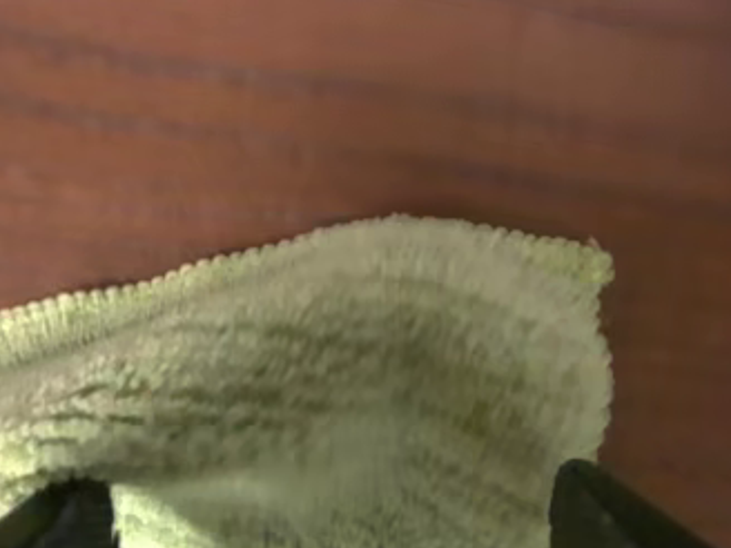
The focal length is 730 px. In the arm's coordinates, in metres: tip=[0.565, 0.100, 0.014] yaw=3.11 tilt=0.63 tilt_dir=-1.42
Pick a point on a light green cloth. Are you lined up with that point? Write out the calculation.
Light green cloth: at (326, 397)
Spot straight below the gripper: (339, 496)
Gap right in the image ≈ -0.001 m
Gap up in the image ≈ 0.015 m
Image right, in the arm's axes = (cos(yaw), sin(yaw)) = (cos(3.11), sin(3.11)) = (-1.000, 0.032)
Image up, in the arm's axes = (-sin(yaw), cos(yaw)) = (-0.032, -1.000)
Move = gap right × image right + gap up × image up = -0.001 × (-1.000, 0.032) + 0.015 × (-0.032, -1.000) = (0.001, -0.015) m
Target = tip + move = (0.565, 0.100) + (0.001, -0.015) = (0.566, 0.085) m
Distance to move = √(0.001² + (-0.015)²) = 0.015 m
Lined up (within 0.02 m)? 0.015 < 0.02, so yes
